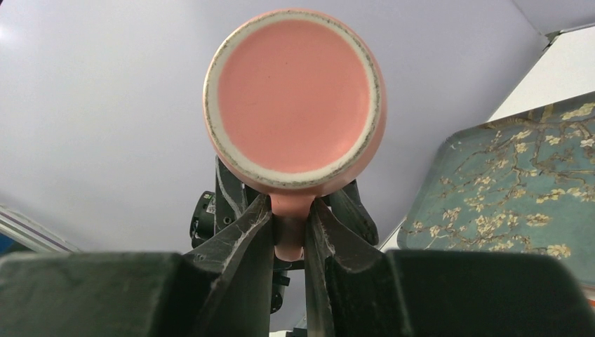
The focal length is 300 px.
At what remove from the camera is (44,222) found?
2.189 ft

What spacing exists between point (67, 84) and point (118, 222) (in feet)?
1.012

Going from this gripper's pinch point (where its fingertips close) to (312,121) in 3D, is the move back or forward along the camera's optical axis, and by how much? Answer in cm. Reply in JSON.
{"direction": "back", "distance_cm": 5.7}

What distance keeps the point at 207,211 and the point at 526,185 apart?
0.473 metres

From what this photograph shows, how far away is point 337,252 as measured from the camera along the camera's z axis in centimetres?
8.0

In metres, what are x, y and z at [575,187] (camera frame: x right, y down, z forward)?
(0.376, 0.027, 0.402)

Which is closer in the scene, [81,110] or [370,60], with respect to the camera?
[370,60]

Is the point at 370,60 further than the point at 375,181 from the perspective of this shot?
No

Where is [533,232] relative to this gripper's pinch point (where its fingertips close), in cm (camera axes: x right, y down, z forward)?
(32.9, 7.2, 26.1)

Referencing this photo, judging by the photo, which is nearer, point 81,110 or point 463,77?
point 81,110

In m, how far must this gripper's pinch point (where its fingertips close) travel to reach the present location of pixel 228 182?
0.103

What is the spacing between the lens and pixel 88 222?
2.219ft

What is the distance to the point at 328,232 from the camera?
9.6cm

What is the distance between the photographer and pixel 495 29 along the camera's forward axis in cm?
66.5

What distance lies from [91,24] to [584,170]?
0.850 metres

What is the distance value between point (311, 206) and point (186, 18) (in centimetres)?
60.1

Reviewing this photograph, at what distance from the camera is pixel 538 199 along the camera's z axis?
0.433 meters

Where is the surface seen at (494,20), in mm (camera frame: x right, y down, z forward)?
(440, -323, 661)

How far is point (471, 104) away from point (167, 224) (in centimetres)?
75.5

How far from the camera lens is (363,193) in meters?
0.719

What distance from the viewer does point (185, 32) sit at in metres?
0.598

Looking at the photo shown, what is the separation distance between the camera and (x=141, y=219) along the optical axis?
68.4cm

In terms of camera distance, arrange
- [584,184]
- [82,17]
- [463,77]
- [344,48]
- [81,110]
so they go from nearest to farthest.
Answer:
1. [344,48]
2. [584,184]
3. [82,17]
4. [81,110]
5. [463,77]

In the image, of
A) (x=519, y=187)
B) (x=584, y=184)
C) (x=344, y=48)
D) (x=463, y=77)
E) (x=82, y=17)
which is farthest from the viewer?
(x=463, y=77)

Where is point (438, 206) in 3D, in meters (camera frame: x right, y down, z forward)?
(0.287, 0.080, 0.605)

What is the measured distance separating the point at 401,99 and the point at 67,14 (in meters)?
0.696

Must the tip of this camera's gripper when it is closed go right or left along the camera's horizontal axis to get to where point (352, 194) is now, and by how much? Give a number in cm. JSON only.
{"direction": "right", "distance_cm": 4.6}
